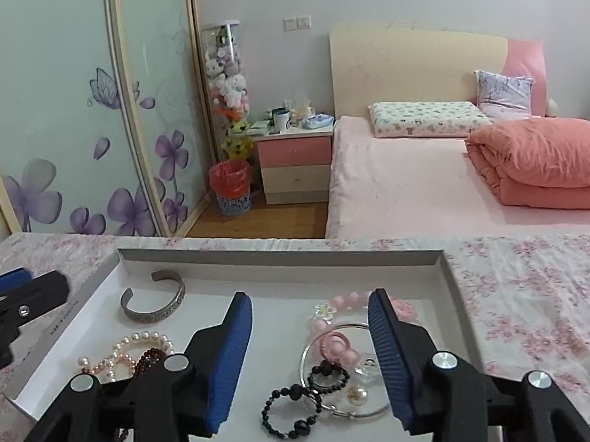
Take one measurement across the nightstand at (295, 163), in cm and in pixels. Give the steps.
Real size ≈ 45.8 cm
Edge pixels: (293, 128), (298, 202)
Size in the image = √((298 − 293)² + (202 − 128)²) = 74 px
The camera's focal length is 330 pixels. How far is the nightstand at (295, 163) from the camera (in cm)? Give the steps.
Distance = focal length × real size ÷ size in the image = 330 × 45.8 ÷ 74 = 204.2 cm
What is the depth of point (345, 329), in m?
0.235
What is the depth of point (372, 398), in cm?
18.6
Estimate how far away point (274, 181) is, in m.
2.002
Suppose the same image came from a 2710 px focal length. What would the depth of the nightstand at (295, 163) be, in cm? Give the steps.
Distance = focal length × real size ÷ size in the image = 2710 × 45.8 ÷ 74 = 1677.3 cm
